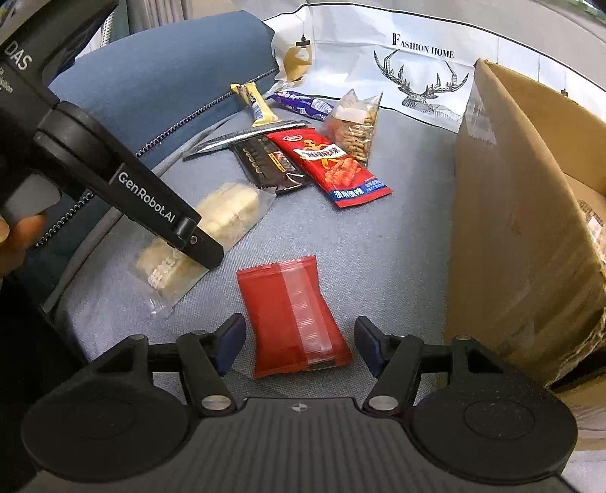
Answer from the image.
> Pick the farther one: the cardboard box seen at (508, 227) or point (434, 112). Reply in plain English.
I'd go with point (434, 112).
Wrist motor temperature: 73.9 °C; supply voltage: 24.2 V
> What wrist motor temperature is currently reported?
The reported wrist motor temperature is 73.9 °C.
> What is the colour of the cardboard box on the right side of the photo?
The cardboard box is brown.
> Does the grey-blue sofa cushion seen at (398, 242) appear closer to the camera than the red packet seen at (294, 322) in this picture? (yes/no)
No
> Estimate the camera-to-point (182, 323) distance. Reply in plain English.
Depth: 17.9 centimeters.
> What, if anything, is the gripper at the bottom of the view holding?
The gripper does not appear to be holding anything, as its jaws are open on either side of a red packet.
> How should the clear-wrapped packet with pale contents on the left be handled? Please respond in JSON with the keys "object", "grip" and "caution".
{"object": "clear-wrapped packet with pale contents", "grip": "gentle, even pressure across the packet", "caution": "avoid squeezing hard, as the contents may crumble or the wrapper may tear"}
